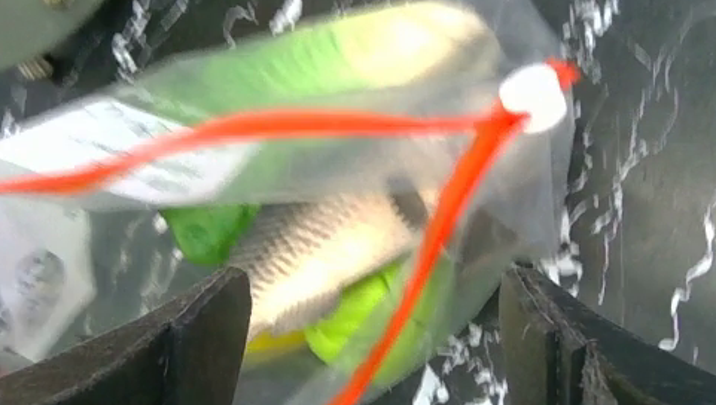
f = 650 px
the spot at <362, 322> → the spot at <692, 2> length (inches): 9
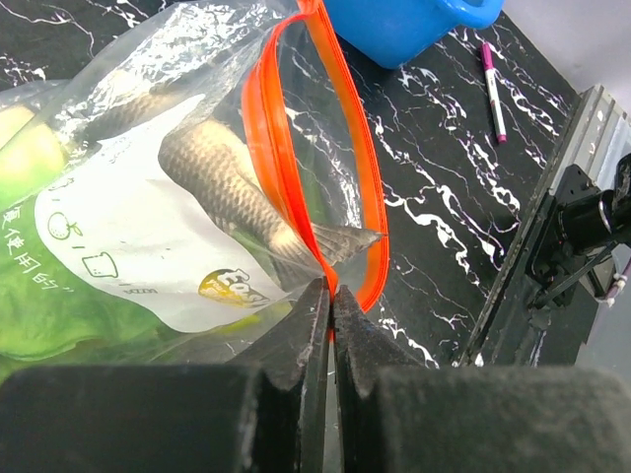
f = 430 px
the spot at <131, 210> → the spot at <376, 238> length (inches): 4
